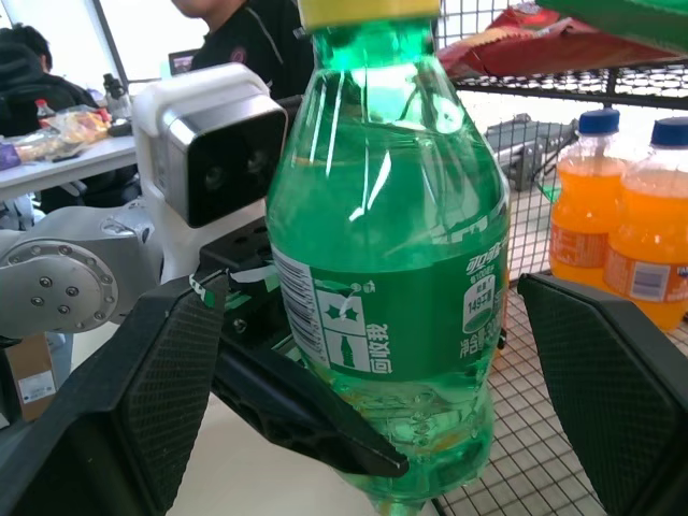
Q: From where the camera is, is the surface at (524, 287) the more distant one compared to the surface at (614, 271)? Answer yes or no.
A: No.
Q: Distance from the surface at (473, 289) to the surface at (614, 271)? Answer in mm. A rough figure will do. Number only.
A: 285
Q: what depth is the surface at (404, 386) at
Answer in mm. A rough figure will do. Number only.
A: 109
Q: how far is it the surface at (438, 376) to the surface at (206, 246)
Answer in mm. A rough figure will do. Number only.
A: 92
